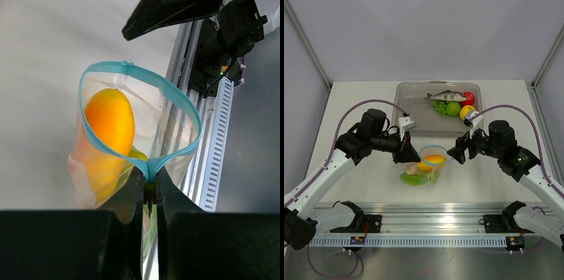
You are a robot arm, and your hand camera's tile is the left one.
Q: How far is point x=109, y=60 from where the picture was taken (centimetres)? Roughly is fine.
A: approx. 42 cm
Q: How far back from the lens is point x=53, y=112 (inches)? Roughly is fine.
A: approx. 15 in
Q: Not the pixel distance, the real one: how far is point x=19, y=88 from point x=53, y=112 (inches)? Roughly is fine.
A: approx. 2 in
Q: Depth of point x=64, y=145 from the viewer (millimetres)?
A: approx. 363 mm
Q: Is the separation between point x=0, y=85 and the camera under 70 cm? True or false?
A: true
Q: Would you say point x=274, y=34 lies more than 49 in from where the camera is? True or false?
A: false
